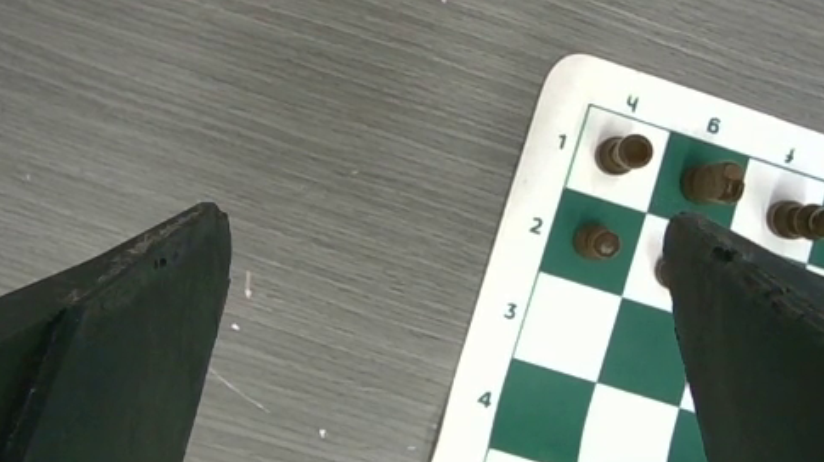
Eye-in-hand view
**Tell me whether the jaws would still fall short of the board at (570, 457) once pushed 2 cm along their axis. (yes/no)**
no

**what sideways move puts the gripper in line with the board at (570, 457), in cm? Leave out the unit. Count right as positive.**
+4.9

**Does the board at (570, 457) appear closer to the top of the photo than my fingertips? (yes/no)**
no

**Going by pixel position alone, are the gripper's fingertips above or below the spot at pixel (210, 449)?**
above

